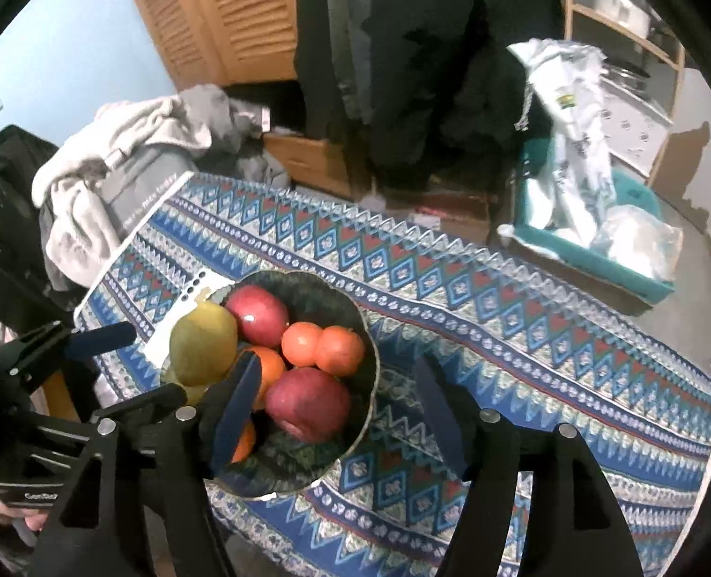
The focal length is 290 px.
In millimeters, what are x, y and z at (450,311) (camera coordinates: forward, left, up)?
(289, -99, -24)

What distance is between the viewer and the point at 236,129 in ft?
2.263

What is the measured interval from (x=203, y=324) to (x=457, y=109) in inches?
21.46

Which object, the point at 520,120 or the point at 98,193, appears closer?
the point at 520,120

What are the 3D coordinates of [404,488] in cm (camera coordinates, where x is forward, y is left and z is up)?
(21.2, -4.7, -17.9)

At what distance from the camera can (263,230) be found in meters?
0.408

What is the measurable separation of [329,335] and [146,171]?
20.52 inches

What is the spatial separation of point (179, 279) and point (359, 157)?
0.608 m

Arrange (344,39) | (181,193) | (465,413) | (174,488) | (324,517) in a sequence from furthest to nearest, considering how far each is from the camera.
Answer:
(181,193)
(344,39)
(324,517)
(465,413)
(174,488)

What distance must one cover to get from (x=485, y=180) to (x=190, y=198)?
69.2 centimetres

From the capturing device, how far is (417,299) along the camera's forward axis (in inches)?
12.31

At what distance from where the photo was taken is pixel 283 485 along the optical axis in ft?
0.760

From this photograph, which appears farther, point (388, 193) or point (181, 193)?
point (388, 193)

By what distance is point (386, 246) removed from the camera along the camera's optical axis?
352mm

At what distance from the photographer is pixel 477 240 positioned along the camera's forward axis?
2.016 feet

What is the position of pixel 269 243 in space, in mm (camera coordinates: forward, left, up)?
(398, 122, 64)

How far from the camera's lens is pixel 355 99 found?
0.472 metres

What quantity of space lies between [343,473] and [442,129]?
59.2 cm

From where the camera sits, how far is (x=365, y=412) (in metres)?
0.221

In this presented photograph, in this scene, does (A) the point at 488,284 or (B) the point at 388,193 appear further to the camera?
(B) the point at 388,193

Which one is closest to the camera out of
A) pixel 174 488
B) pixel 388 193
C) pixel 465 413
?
pixel 174 488

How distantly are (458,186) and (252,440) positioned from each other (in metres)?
0.748

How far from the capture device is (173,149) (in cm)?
46.7
